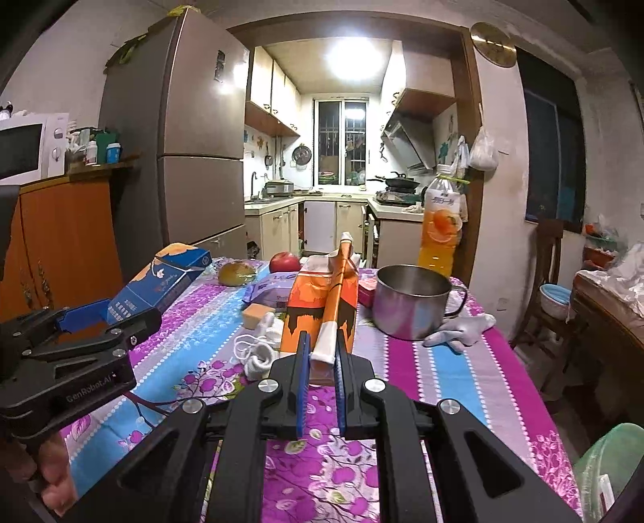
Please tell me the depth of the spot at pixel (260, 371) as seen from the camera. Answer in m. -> 0.26
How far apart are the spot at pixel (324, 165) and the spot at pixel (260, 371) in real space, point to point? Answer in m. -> 3.50
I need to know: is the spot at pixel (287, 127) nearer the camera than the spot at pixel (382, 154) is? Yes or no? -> Yes
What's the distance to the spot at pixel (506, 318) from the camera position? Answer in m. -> 1.35
